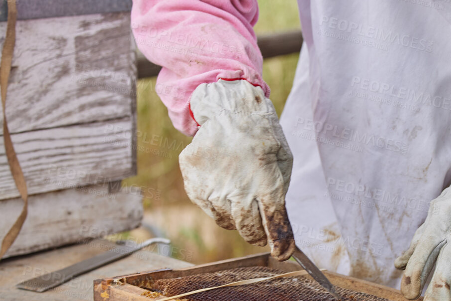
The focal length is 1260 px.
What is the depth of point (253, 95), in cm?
146.1
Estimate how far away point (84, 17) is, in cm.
166.7
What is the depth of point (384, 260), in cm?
165.8
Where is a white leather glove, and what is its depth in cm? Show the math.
Position in the image: (239, 163)
Edge pixels: (215, 82), (273, 256)
Apparent size = √((273 - 215)² + (256 - 82)²) = 183 px
Actual size ≈ 21.0 cm
Depth = focal length × actual size / apparent size = 1260 × 21.0 / 183 = 144.6 cm
